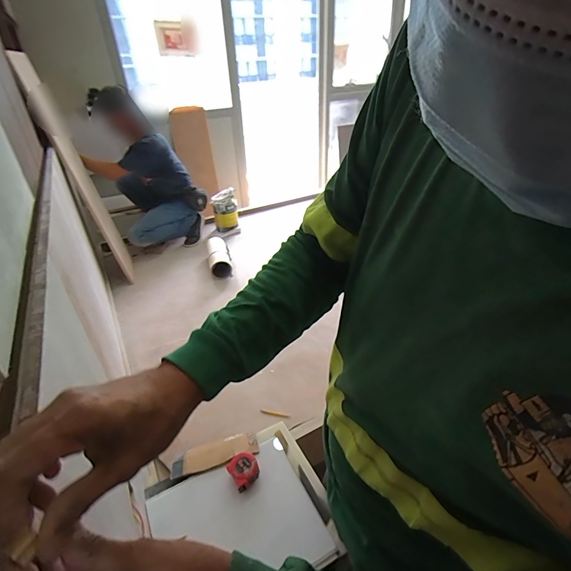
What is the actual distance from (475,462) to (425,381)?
0.187 feet

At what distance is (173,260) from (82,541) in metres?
2.025

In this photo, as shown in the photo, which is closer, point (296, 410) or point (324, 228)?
point (324, 228)

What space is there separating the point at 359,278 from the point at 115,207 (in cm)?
246.0

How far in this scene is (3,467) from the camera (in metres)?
0.221

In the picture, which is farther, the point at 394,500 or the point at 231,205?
the point at 231,205

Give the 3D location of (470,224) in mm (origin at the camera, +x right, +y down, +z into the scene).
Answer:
(114, -37, 217)

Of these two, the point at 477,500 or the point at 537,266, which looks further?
the point at 477,500

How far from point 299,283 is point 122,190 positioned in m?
2.433

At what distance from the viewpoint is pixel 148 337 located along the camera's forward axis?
157.9 centimetres

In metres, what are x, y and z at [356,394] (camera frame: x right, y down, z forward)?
(0.072, 0.109, 0.354)

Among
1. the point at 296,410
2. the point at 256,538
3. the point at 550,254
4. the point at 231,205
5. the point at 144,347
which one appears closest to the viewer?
the point at 550,254

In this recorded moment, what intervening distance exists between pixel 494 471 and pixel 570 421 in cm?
5.3

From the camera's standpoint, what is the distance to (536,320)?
0.599 ft

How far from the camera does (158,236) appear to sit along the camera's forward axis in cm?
222.6

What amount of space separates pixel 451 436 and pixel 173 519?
70.3cm

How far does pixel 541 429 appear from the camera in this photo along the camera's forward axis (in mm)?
184

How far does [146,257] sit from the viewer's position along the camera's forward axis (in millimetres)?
2223

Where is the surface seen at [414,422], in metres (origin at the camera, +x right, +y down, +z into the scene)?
(0.096, 0.102, 0.261)

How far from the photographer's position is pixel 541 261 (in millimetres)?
178

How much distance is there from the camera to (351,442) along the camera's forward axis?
0.359m

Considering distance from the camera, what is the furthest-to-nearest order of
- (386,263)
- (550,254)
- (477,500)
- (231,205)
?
(231,205)
(386,263)
(477,500)
(550,254)

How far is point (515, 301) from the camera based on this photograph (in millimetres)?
192
